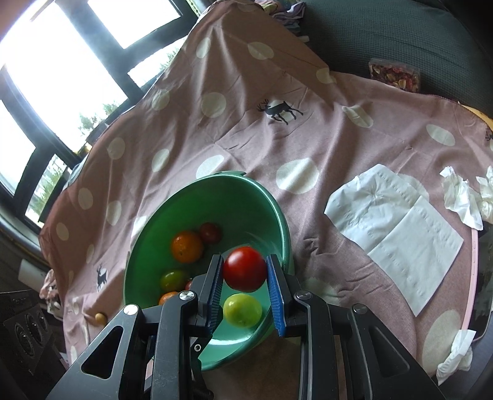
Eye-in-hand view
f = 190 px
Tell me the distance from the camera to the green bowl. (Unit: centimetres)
The green bowl sits about 22.1 cm away.
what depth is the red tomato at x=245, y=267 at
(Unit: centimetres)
Approximately 10.6 cm.
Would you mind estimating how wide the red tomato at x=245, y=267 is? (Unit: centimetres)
About 2.7 cm.
